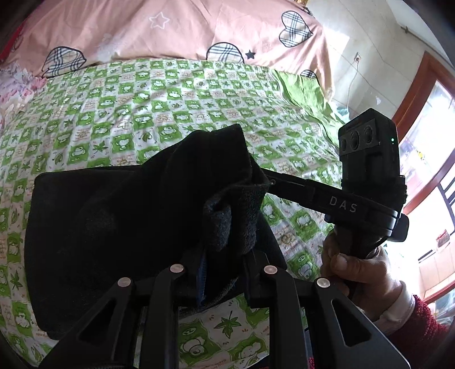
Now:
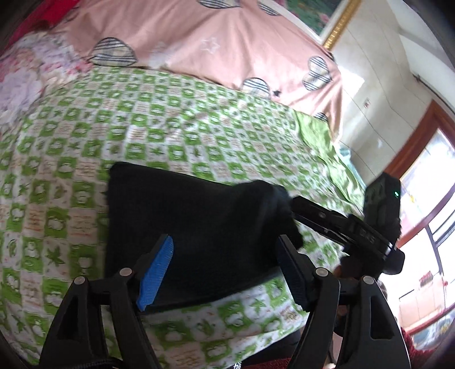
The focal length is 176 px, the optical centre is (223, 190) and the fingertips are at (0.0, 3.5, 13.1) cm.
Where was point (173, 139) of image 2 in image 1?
[121, 128]
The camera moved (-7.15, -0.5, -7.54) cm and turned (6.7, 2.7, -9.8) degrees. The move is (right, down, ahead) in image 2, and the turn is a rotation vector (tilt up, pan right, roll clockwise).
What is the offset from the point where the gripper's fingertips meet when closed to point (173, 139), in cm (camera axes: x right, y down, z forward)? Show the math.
In image 1: (121, 128)
Lens distortion: too large to triangulate
Depth ≈ 33.3 cm
Right of the camera ≈ -10.0 cm
Down from the camera ≈ -10.4 cm
Offset = (right, down, depth) − fingertips = (-10.0, -10.4, 33.3) − (0.0, 3.5, 13.1) = (-10.0, -13.9, 20.2) cm
If I closed now, would that point be between the fingertips? no
